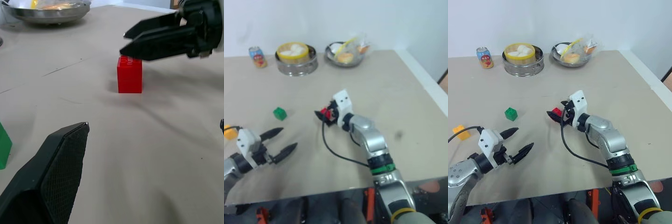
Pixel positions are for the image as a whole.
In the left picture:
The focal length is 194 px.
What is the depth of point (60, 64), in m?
0.328
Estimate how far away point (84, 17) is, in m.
0.595
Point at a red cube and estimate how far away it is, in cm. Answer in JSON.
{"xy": [129, 74], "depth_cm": 23.8}
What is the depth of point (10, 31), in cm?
47.2
